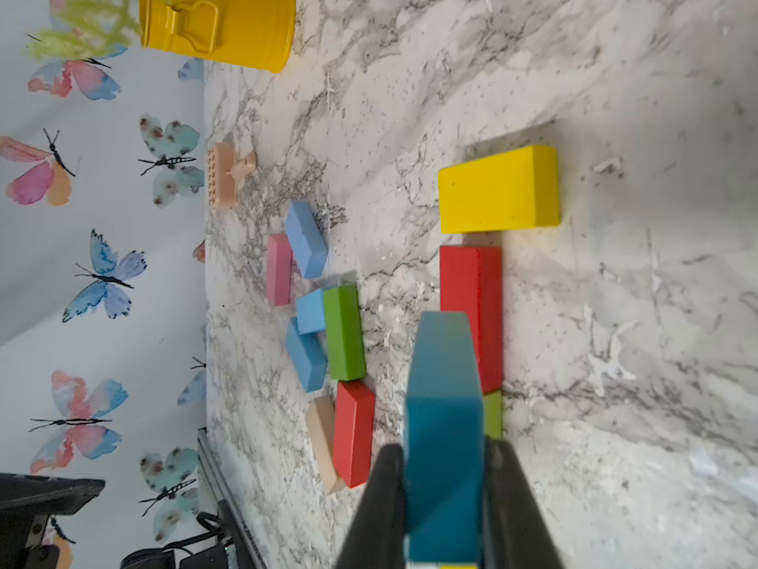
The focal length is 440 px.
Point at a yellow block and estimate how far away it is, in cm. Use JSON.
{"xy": [498, 193], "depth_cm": 18.3}
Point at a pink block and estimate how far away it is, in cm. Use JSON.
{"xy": [279, 245], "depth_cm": 41.6}
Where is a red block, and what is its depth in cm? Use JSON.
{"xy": [353, 412], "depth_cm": 29.5}
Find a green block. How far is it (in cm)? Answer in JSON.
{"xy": [345, 341], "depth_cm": 30.6}
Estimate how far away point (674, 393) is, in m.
0.14
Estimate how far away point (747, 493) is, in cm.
12.9
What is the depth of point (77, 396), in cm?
72.2
